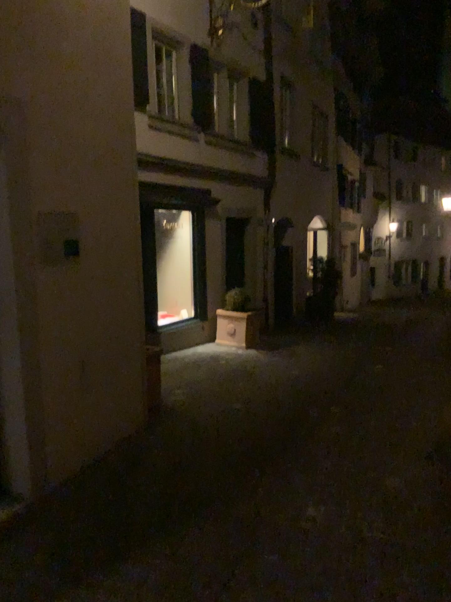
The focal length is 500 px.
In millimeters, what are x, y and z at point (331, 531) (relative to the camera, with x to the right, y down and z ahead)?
(597, 1326, 2814)

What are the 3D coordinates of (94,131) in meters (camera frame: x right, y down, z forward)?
(-0.91, -1.13, 3.49)

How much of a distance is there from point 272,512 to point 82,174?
8.12 ft

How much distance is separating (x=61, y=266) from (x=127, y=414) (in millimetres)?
1464

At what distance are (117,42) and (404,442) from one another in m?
3.85

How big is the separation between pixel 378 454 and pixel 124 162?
2985 mm

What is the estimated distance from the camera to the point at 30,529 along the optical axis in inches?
110

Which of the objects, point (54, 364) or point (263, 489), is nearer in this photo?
point (54, 364)

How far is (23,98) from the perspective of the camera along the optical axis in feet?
9.22

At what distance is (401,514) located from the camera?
2.96 m

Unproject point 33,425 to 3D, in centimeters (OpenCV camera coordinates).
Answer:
(-111, 76, 292)

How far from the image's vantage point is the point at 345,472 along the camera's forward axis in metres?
3.56

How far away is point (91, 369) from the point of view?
139 inches

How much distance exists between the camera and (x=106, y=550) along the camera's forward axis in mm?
2607

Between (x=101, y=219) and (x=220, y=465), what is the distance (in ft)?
6.50

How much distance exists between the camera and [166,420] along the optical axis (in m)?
4.63

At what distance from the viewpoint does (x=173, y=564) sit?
252 cm

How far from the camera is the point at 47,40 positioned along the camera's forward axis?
298 cm

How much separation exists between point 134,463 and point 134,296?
1272 mm
